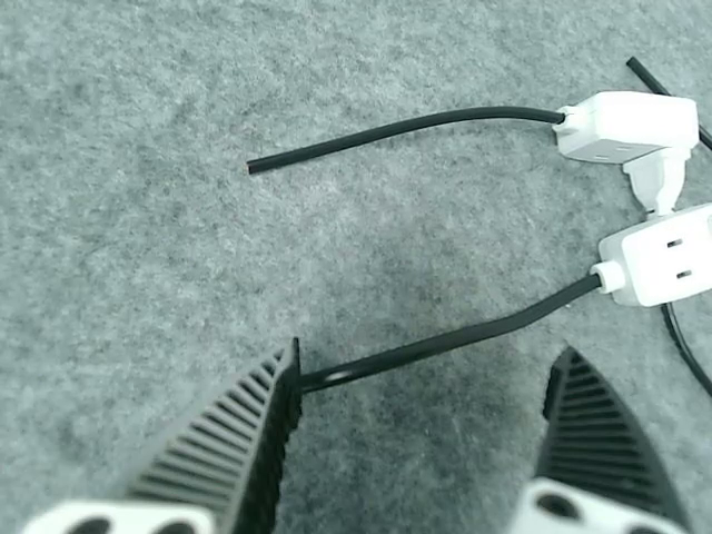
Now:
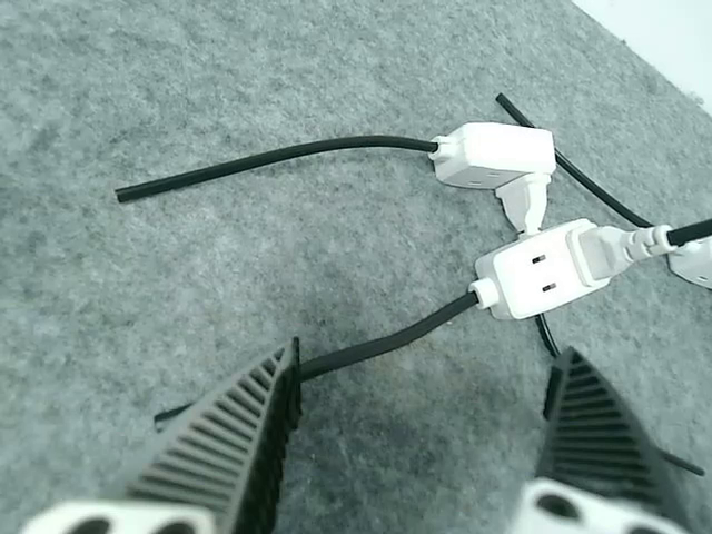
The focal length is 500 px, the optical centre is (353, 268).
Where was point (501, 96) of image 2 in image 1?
[633, 60]
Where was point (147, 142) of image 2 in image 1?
[274, 115]
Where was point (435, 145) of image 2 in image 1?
[561, 116]
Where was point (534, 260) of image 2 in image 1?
[669, 244]
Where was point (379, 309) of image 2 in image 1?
[496, 289]
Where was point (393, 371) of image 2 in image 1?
[507, 352]
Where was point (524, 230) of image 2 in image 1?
[654, 210]
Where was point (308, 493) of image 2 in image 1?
[422, 466]
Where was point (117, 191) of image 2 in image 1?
[248, 163]
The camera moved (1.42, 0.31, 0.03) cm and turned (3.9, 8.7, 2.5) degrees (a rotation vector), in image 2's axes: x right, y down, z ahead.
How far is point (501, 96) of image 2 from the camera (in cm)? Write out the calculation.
Same point in image 1: (633, 60)
Lens distortion: small
Corrected for the turn = (633, 60) rotated by (-3.9, -8.7, -2.5) degrees = (527, 102)
Parallax in x = 527 − 501 = 26 px
Pixels from centre = 527 − 353 = 174 px
Depth = (focal length × move right − pixels from centre × move ahead) ÷ parallax = (500 × 1.42 − 174 × 0.03) ÷ 26 = (710 − 5.22) ÷ 26 = 704.78 ÷ 26 = 27.1 cm
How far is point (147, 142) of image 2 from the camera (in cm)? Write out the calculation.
Same point in image 1: (274, 115)
Lens distortion: small
Corrected for the turn = (274, 115) rotated by (-3.9, -8.7, -2.5) degrees = (190, 152)
Parallax in x = 190 − 147 = 43 px
Pixels from centre = 190 − 353 = -163 px
Depth = (focal length × move right − pixels from centre × move ahead) ÷ parallax = (500 × 1.42 − (-163) × 0.03) ÷ 43 = (710 − (-4.89)) ÷ 43 = 714.89 ÷ 43 = 16.6 cm
